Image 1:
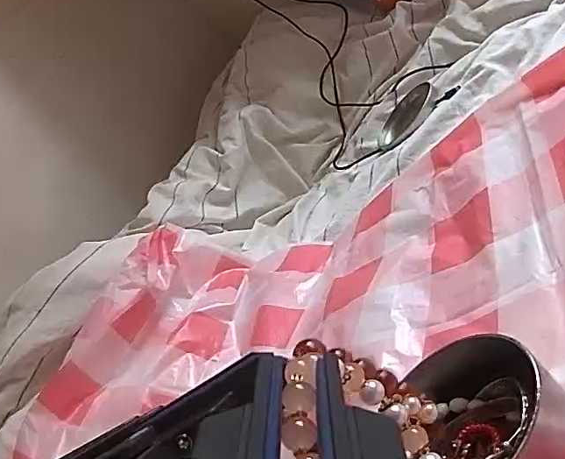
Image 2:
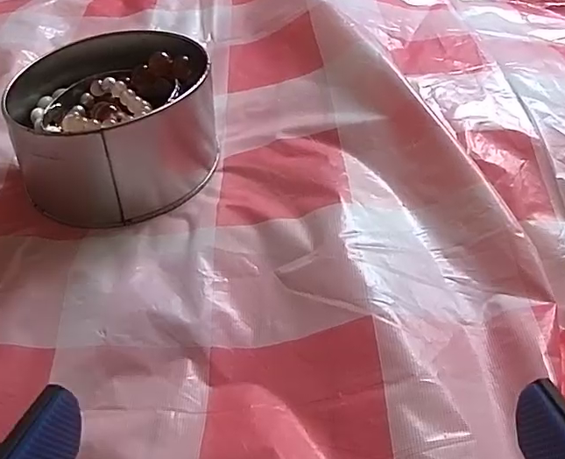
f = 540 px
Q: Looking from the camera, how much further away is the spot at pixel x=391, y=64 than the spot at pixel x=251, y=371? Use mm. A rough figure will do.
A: About 87 mm.
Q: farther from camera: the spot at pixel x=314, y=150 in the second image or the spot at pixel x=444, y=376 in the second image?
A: The spot at pixel x=314, y=150 in the second image.
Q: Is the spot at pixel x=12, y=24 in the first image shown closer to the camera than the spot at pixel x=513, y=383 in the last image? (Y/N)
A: N.
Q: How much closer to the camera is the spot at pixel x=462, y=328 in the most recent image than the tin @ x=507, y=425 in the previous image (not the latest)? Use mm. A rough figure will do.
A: 46 mm.
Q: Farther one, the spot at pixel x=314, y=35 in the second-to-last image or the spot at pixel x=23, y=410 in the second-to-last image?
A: The spot at pixel x=314, y=35 in the second-to-last image.
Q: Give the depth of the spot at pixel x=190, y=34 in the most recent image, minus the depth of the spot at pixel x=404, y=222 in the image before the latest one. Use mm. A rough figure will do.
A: -113 mm.
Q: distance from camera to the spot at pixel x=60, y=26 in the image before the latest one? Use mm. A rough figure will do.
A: About 1057 mm.
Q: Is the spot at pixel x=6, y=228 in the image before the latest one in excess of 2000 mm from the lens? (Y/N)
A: N.
